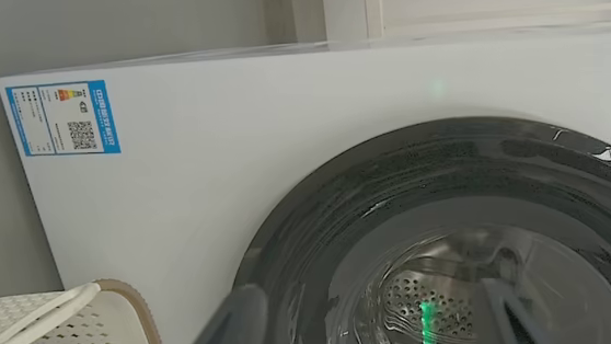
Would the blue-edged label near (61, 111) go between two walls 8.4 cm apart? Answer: Yes
